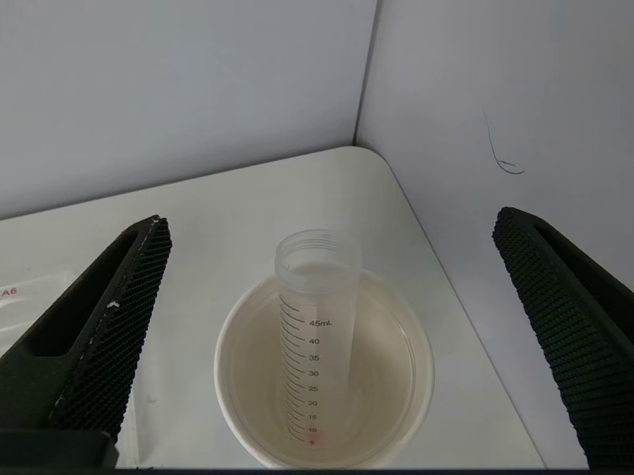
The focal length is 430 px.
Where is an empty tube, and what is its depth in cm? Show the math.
Position in the image: (316, 330)
Edge pixels: (281, 337), (352, 337)
Span in pixels = 352 − 281 = 71 px
True span ≈ 2.7 cm
Distance = focal length × true span / span in pixels = 430 × 2.7 / 71 = 16.4 cm
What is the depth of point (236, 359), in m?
0.156
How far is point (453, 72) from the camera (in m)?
0.204
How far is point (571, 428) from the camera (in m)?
0.191
